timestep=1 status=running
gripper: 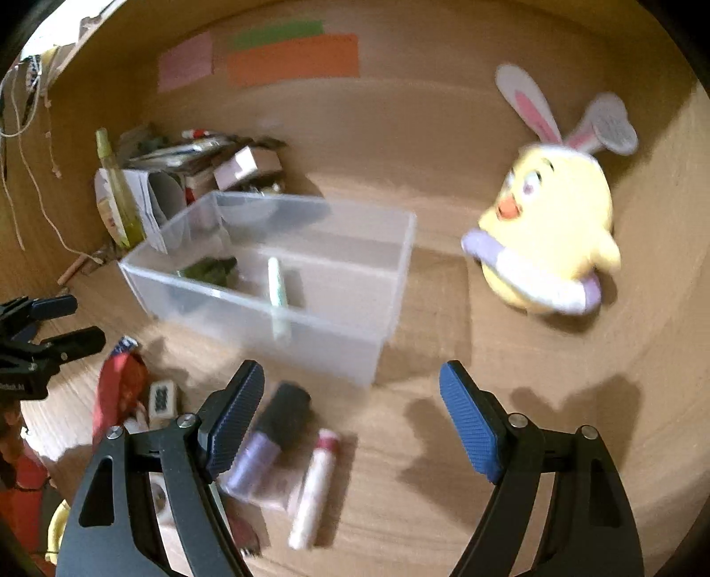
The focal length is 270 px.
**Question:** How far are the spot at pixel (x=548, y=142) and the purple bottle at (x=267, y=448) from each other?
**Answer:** 381 mm

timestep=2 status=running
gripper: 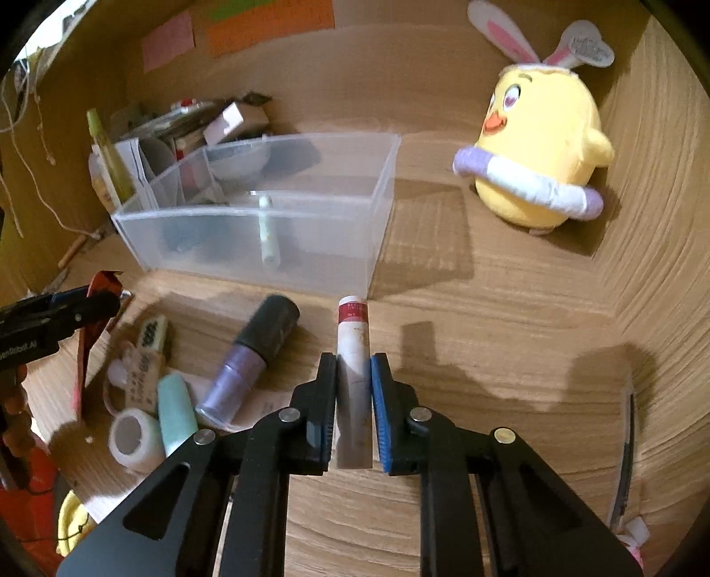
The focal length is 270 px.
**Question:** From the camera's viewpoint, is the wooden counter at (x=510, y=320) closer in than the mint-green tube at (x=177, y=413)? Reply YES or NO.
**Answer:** NO

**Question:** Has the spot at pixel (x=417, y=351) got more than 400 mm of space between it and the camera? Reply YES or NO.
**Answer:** NO

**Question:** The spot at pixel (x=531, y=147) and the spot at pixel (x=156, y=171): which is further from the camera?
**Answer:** The spot at pixel (x=156, y=171)

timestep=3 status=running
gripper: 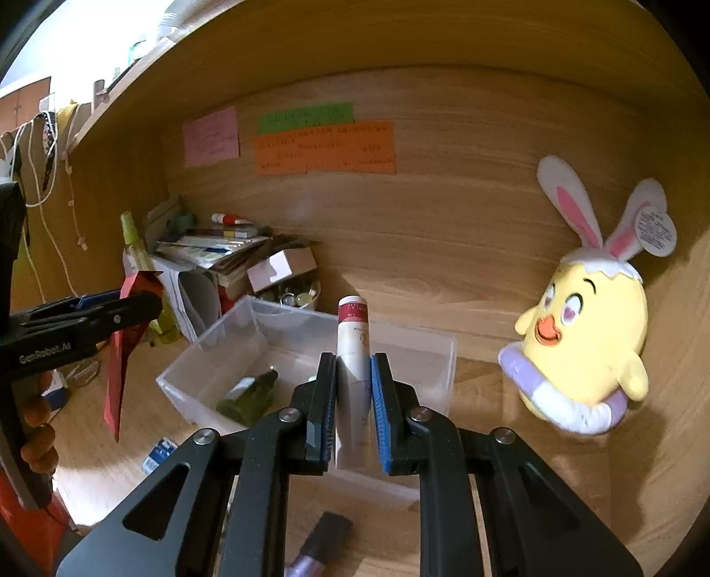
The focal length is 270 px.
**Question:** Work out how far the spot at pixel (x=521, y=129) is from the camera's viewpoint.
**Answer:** 213 mm

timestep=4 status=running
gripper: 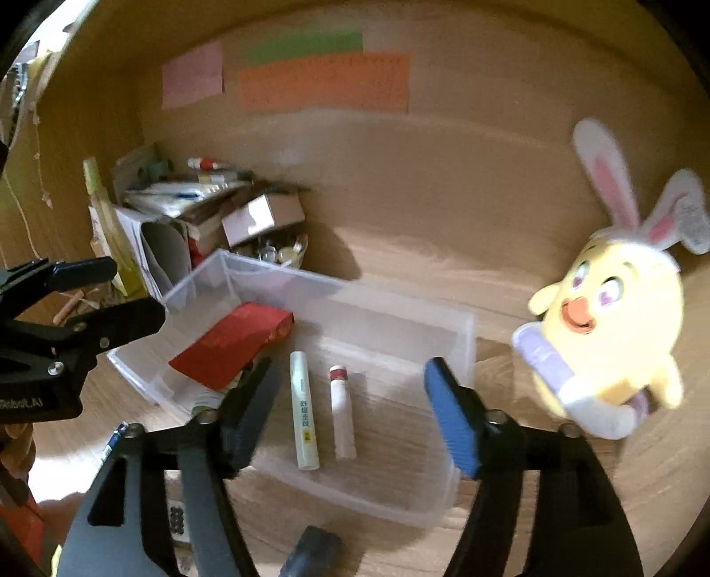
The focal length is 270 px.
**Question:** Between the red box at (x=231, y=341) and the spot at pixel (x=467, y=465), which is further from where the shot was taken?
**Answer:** The red box at (x=231, y=341)

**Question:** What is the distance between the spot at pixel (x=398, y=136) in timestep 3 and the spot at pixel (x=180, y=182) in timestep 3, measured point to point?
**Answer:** 423 mm

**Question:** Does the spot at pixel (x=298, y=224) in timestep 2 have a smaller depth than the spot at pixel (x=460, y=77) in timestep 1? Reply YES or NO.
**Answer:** YES

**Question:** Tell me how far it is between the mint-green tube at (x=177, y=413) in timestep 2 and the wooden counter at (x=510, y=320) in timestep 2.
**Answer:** 222 mm

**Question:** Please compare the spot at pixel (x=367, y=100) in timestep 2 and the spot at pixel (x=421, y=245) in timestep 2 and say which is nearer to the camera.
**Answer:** The spot at pixel (x=421, y=245) in timestep 2

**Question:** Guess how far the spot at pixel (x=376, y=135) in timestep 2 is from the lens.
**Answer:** 238 mm

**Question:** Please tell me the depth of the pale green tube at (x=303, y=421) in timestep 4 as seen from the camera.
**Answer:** 193 mm

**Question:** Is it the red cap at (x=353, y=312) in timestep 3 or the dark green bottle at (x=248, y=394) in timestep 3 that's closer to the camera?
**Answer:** The red cap

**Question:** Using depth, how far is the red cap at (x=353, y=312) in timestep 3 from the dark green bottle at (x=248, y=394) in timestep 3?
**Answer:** 174 mm

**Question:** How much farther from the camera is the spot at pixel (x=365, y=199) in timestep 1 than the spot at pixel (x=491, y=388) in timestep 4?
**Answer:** 146 mm

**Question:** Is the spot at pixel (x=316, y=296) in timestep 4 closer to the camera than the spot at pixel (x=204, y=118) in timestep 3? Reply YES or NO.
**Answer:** YES

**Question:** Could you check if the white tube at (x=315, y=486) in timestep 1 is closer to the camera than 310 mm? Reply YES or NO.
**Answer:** YES

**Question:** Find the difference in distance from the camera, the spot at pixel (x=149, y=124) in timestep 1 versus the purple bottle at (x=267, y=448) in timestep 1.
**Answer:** 217 mm

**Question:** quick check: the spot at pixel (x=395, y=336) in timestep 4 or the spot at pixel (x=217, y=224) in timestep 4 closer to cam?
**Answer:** The spot at pixel (x=395, y=336) in timestep 4

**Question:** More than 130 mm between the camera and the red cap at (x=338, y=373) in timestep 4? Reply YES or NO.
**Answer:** YES

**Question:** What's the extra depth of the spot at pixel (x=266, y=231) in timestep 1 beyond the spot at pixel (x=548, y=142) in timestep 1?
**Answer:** 116 mm

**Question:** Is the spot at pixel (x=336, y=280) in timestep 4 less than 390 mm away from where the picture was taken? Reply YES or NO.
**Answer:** YES

